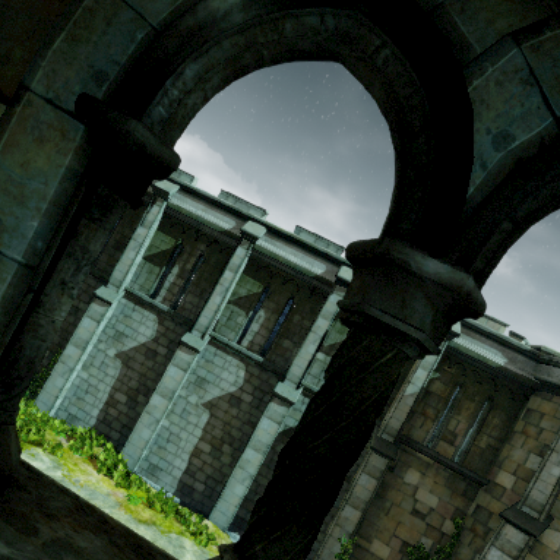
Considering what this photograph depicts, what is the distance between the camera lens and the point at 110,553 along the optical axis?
1.28m

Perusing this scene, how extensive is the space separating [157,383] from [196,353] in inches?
76.7

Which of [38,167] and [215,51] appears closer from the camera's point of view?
[38,167]

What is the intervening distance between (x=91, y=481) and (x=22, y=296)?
1374 cm

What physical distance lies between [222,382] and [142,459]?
397 centimetres

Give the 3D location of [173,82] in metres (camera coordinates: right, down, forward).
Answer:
(-0.31, -0.56, 1.35)

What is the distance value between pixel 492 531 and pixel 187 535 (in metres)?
9.32

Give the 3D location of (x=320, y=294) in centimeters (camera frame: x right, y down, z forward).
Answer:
(135, 58, 1705)

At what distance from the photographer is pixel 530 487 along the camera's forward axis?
14.5m

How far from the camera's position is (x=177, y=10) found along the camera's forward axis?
4.31 feet

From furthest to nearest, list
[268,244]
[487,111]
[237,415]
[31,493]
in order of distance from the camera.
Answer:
[268,244] > [237,415] > [31,493] > [487,111]

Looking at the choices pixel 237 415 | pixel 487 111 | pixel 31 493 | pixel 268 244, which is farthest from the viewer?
pixel 268 244

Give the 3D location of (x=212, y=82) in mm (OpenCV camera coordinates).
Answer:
(-206, -572, 1403)

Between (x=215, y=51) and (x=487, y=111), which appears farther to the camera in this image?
(x=215, y=51)

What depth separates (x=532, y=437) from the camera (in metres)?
15.6

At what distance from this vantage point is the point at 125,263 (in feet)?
55.6

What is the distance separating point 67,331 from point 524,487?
52.8ft

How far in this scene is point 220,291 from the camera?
16.7 metres

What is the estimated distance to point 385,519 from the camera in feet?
51.0

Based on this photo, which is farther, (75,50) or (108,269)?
(108,269)

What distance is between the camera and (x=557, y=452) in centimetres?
1459

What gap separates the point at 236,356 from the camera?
54.7 ft

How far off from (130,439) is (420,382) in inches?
395
